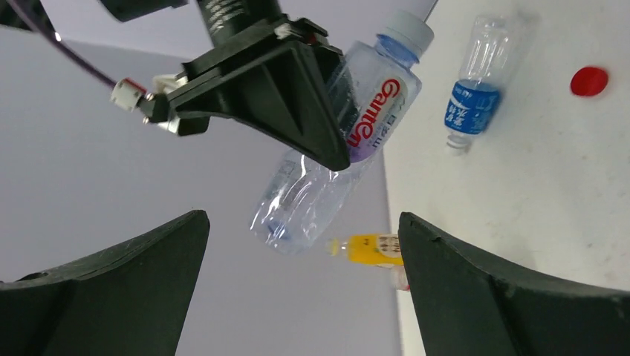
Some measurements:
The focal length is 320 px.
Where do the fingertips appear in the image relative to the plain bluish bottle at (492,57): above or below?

below

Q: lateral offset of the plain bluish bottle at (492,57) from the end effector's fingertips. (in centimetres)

25.4 centimeters right

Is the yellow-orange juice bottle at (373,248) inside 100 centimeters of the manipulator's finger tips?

yes

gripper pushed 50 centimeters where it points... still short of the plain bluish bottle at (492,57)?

no

